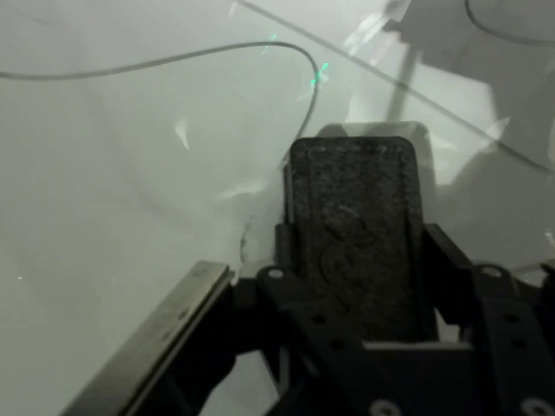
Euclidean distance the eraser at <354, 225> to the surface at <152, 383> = 10.1 centimeters
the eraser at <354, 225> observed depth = 16.4 centimeters
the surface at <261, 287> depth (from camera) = 11.7 centimeters
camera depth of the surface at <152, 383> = 8.3 centimeters
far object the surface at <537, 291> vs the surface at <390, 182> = the surface at <390, 182>
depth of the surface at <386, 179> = 17.3 centimeters
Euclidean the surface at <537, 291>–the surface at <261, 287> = 8.0 centimeters
